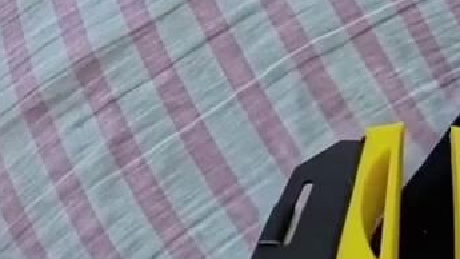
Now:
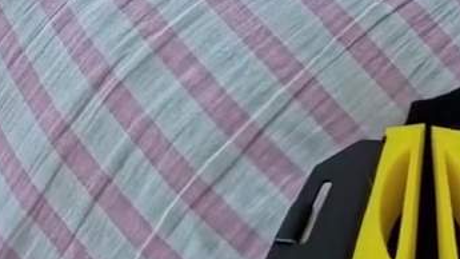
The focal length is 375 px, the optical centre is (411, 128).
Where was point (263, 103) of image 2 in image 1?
[372, 10]
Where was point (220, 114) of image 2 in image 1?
[337, 7]
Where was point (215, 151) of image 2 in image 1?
[327, 32]
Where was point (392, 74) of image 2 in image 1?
out of view
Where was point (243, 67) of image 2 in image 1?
out of view
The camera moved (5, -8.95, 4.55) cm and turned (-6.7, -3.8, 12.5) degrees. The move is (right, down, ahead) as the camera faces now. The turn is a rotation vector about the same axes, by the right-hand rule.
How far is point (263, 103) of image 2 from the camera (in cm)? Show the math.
In image 1: (372, 10)
Lens distortion: too large to triangulate
Depth by eye ~ 19.5 cm
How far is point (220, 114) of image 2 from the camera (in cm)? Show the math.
In image 1: (337, 7)
Lens distortion: too large to triangulate
Depth by eye ~ 18.7 cm
